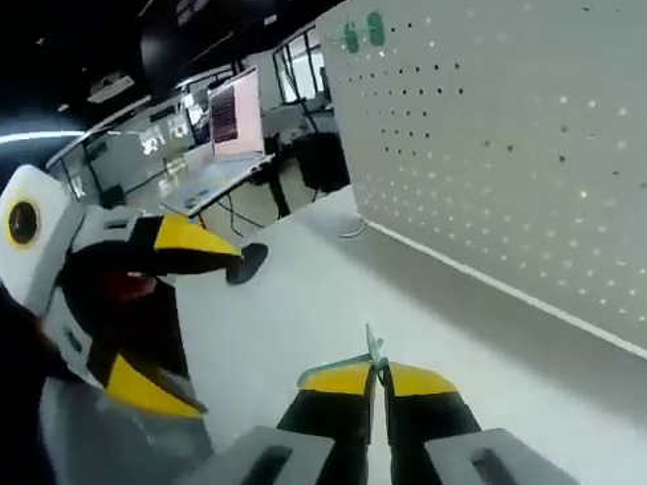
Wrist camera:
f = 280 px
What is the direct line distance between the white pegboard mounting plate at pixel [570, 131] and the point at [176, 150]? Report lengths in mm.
5974 millimeters
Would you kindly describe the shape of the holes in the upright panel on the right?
The holes in the panel are small and round.
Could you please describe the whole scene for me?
A gripper with yellow-tipped fingers holds a thin, greenish piece above a white work surface, with a second yellow-tipped gripper open on the left. A pale perforated panel stands along the right side. Behind them is a room with a table, a screen or board, windows and a dark ceiling.
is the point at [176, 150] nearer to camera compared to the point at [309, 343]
Nope
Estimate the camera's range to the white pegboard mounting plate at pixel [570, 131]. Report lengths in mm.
139 millimeters
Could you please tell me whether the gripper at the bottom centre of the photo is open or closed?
Closed, or nearly so.
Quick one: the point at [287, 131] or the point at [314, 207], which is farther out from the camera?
The point at [287, 131]
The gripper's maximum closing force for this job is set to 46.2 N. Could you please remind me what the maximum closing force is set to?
46.2 N
